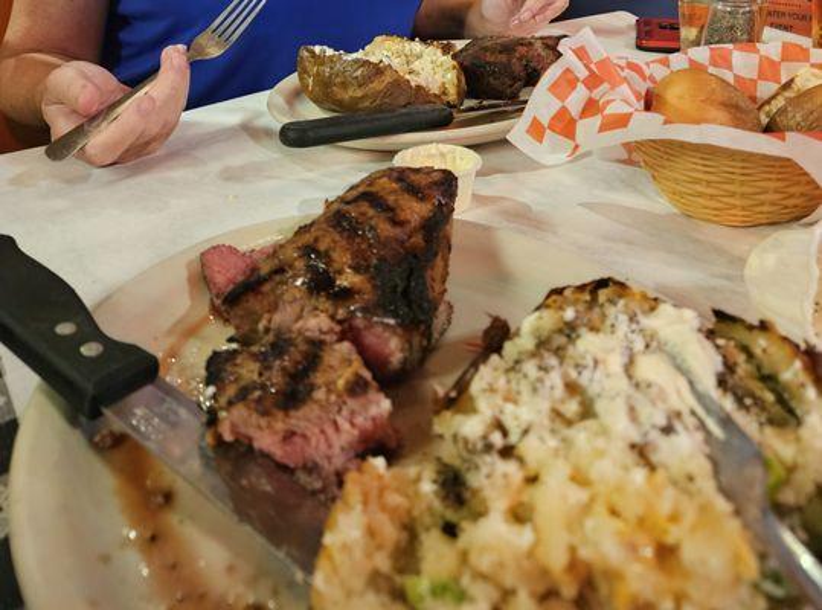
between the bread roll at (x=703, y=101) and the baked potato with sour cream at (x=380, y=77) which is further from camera The baked potato with sour cream.
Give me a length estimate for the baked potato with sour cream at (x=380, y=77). Roughly 152 millimeters.
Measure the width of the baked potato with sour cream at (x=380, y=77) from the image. Roughly 66 millimeters.
